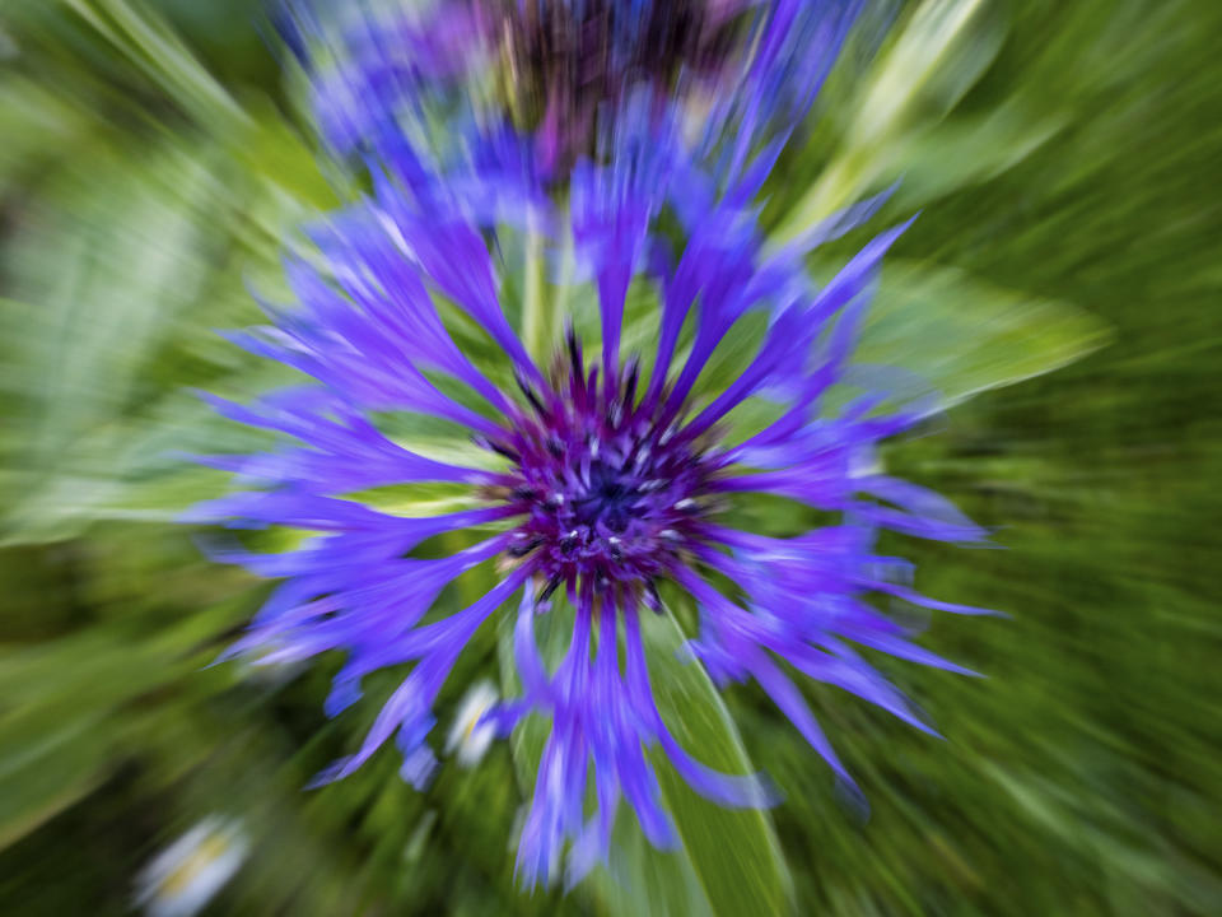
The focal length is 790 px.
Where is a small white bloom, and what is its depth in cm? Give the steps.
Position in the image: (472, 726)
Edges: (462, 766), (484, 682)
Size in pixels = √((484 - 462)² + (766 - 682)²) = 87 px
Physical size ≈ 1.3 cm
Depth = focal length × physical size / size in pixels = 790 × 1.3 / 87 = 11.8 cm
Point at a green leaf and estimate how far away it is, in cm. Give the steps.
Position in the image: (969, 330)
Edges: (867, 322), (1104, 343)
Size in pixels = √((1104 - 867)² + (343 - 322)²) = 238 px
Physical size ≈ 2.9 cm
Depth = focal length × physical size / size in pixels = 790 × 2.9 / 238 = 9.6 cm
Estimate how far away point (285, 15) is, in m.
0.118
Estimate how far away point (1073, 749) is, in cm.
13.0
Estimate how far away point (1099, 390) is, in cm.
13.0
